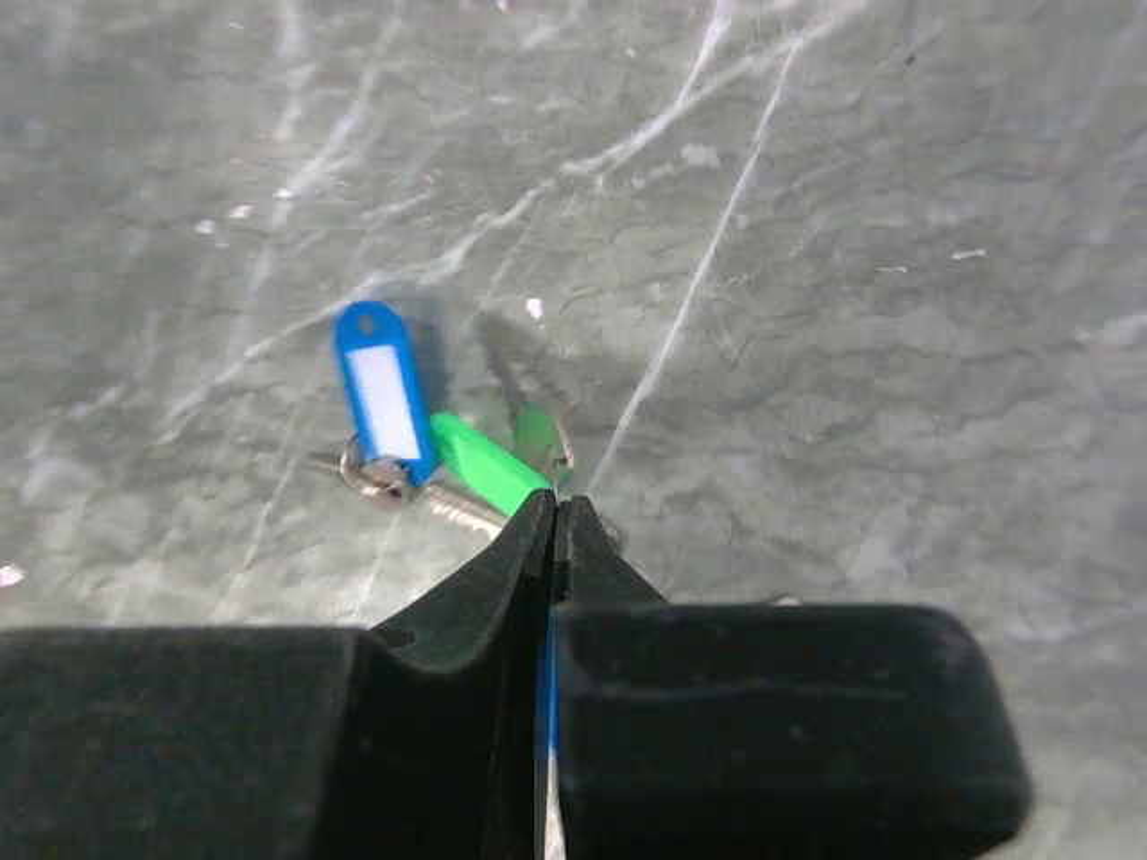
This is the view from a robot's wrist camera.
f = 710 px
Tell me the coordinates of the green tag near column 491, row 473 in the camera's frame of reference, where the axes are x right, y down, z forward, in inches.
(-0.9, 0.5, 6.8)
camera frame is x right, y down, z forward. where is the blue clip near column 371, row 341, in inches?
(-2.1, -0.8, 6.8)
